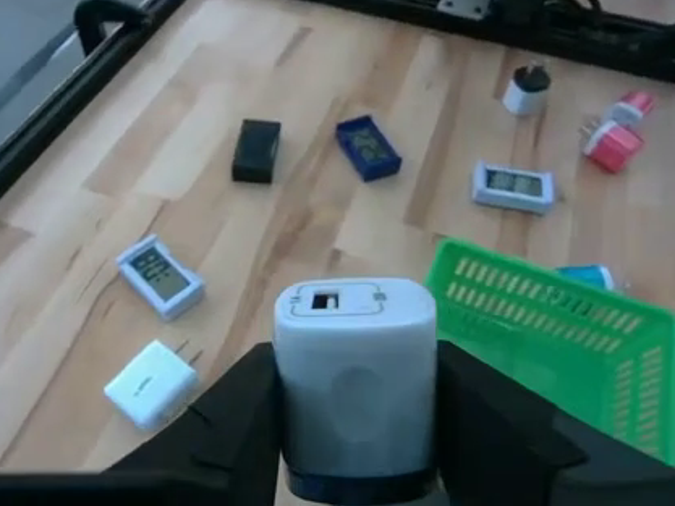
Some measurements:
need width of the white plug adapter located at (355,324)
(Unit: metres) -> 0.025
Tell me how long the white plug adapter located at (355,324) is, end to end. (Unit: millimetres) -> 40
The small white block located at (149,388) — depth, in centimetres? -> 31.2
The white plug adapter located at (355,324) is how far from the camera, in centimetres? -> 8.3
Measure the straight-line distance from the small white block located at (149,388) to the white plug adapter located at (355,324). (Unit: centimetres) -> 25.8
